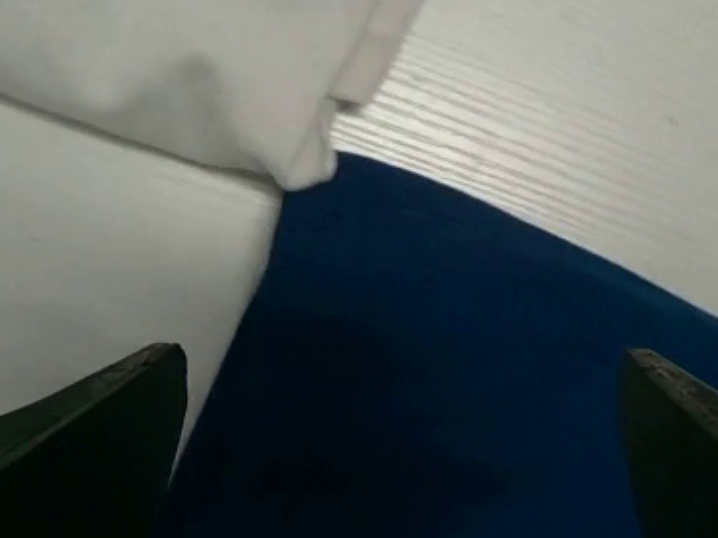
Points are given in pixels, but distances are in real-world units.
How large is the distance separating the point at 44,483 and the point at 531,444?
0.184 meters

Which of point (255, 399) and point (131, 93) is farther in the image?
point (255, 399)

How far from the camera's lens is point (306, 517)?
0.248 m

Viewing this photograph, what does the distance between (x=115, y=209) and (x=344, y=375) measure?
0.087 meters

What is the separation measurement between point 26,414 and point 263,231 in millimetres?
142

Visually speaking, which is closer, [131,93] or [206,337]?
[131,93]

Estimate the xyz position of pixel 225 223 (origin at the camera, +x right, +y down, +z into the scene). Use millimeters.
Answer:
(-41, -14, 246)

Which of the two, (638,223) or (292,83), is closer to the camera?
(292,83)

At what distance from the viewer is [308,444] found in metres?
0.247

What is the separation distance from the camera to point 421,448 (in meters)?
0.249

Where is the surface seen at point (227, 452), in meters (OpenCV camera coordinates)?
(-0.041, 0.058, 0.247)

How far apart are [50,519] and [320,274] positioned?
14.7 cm

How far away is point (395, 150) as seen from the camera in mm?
250

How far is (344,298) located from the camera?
0.802 feet

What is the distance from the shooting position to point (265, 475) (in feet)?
0.810

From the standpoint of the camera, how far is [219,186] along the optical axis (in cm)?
24.5

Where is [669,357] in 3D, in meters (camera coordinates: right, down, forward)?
(0.107, 0.031, 0.259)

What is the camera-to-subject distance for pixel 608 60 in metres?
0.256

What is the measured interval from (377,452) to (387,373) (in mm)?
26

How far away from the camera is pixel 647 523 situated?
4.91 inches

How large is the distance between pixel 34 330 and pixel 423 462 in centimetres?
12.7
